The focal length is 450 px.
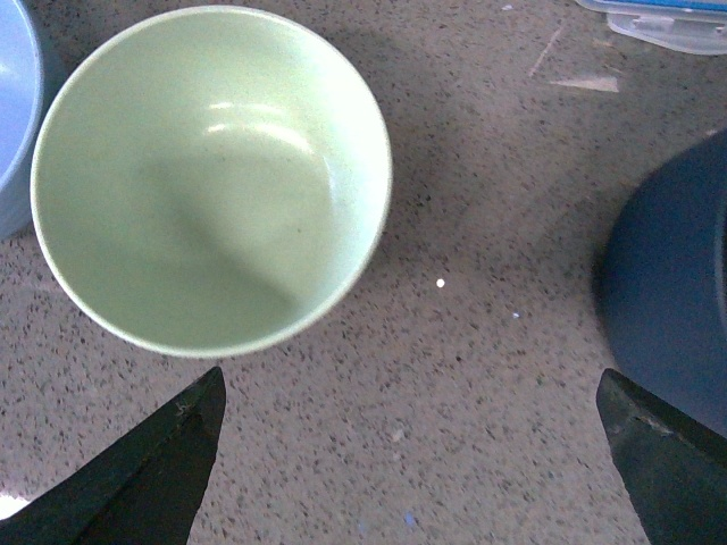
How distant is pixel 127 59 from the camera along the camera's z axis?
0.175 metres

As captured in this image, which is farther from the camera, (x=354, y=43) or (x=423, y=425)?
(x=354, y=43)

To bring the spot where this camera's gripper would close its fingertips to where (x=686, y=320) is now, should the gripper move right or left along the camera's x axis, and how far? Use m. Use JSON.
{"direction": "right", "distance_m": 0.103}

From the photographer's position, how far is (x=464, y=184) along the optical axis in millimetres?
224

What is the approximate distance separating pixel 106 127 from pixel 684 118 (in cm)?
27.0

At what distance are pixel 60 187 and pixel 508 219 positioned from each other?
194 mm

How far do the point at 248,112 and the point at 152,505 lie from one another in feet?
0.601

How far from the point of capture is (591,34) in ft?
0.756

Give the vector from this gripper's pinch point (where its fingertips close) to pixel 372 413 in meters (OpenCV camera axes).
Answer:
(-0.004, 0.041, 0.112)

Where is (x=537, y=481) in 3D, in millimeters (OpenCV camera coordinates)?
(81, 95, 208)

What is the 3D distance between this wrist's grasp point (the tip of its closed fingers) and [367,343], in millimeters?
115

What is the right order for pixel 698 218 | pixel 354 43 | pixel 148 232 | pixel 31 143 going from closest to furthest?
pixel 698 218 < pixel 31 143 < pixel 148 232 < pixel 354 43

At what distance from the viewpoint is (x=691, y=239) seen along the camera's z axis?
0.150m

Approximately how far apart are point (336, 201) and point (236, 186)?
1.98 inches

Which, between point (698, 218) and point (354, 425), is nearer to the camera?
point (698, 218)

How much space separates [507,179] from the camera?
224mm

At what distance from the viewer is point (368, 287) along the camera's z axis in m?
0.218

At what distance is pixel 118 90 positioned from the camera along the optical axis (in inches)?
7.11

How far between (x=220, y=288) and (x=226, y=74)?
9.6cm

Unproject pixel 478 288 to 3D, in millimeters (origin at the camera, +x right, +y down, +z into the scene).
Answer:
(55, 5, 218)

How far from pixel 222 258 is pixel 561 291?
16.5 centimetres

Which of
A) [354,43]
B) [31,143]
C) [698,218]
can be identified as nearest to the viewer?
[698,218]

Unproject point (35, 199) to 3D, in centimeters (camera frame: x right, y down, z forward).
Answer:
(-12.1, -2.9, 16.5)

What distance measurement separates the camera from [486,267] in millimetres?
219

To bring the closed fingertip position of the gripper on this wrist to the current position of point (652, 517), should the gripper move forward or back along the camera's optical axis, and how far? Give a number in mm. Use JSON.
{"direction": "back", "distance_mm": 17}

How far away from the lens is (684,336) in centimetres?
15.8
